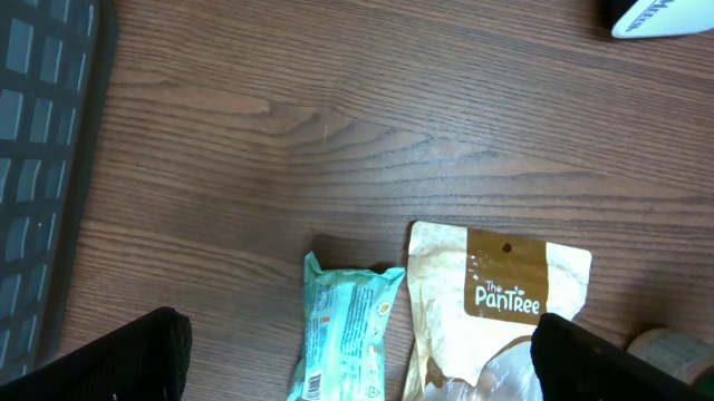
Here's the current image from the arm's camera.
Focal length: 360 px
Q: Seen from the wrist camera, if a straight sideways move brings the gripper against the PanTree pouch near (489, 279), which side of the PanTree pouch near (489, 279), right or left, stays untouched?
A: right
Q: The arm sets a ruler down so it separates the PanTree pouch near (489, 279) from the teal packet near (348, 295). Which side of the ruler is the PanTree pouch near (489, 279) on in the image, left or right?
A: right
